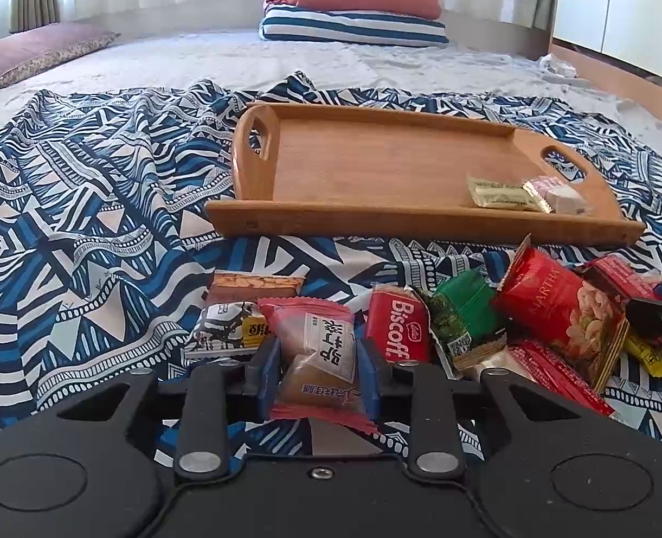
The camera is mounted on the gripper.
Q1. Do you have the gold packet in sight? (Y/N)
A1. Y.

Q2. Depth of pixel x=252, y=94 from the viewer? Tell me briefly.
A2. Roughly 51.9 cm.

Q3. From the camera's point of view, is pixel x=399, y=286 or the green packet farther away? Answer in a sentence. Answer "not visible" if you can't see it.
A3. Pixel x=399, y=286 lies farther out.

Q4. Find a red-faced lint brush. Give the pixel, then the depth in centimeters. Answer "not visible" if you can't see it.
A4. not visible

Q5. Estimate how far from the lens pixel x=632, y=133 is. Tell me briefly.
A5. 64.0 cm or so.

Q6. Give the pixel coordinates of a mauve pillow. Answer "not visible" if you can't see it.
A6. x=26, y=57

